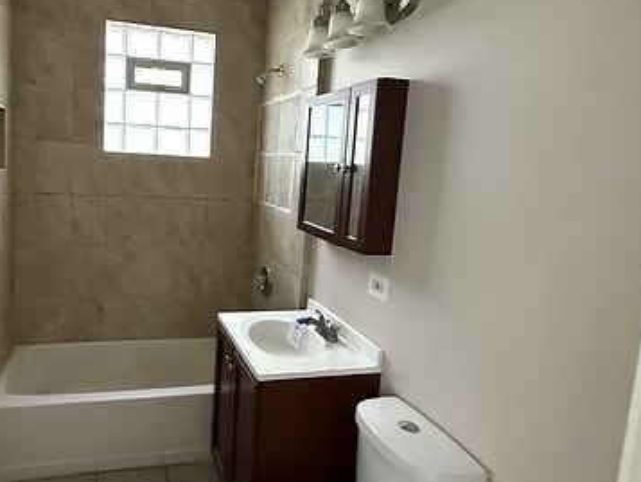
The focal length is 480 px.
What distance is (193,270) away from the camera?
3029 millimetres

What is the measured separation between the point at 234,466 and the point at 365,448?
65cm

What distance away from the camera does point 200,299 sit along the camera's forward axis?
308 cm

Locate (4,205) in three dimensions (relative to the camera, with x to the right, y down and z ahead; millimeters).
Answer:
(-1690, -186, 2292)

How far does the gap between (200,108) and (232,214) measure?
0.71 metres

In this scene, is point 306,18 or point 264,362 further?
point 306,18

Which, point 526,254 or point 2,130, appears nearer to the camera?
point 526,254

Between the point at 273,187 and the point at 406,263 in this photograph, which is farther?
the point at 273,187

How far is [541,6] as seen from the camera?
1250mm

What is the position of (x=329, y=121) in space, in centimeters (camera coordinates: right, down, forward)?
(2, -49, 200)

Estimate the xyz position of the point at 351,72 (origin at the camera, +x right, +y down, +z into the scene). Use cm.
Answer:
(11, -72, 210)

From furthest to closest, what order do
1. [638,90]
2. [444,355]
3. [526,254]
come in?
[444,355] → [526,254] → [638,90]

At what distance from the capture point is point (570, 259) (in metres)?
1.21

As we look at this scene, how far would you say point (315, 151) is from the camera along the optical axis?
6.97 ft

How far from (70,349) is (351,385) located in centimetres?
189

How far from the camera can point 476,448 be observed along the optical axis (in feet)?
4.74

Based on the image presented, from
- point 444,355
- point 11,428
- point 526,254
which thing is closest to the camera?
point 526,254

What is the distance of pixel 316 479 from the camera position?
1786 millimetres

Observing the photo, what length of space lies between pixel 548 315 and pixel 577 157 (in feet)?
1.19

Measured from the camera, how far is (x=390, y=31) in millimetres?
1807

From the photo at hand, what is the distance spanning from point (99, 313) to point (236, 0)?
6.89 feet

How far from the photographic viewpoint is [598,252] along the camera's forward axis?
1.16 m

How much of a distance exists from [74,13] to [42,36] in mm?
226
